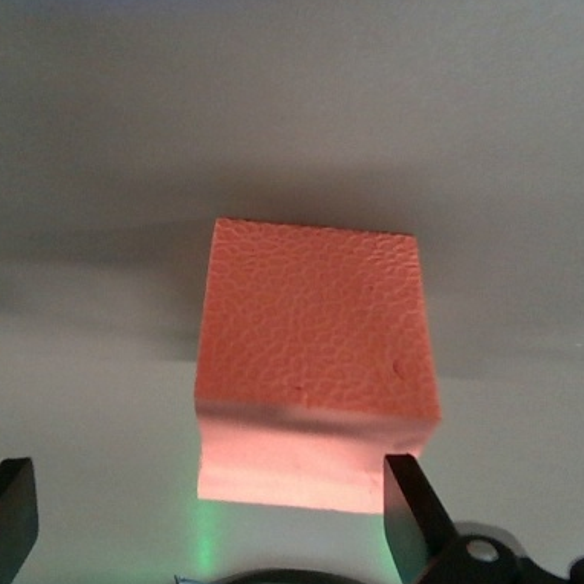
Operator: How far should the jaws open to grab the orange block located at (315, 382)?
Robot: 57mm
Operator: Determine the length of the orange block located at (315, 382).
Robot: 81mm
